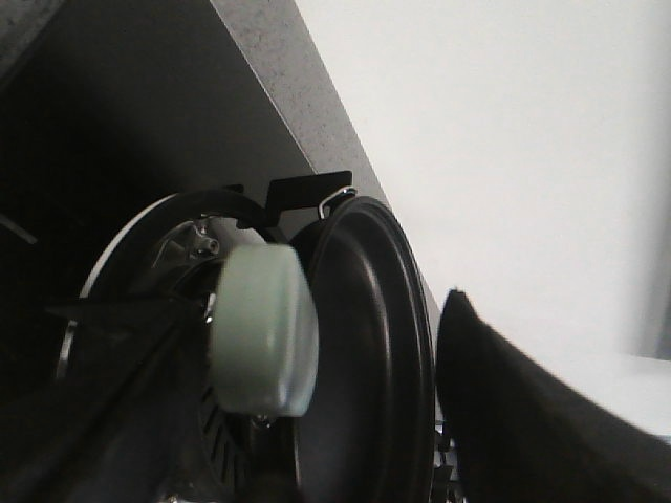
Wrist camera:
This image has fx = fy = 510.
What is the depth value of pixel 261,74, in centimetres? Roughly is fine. 33
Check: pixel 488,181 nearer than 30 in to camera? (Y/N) Y
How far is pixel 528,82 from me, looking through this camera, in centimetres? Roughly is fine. 40
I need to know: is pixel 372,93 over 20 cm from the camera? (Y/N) Y
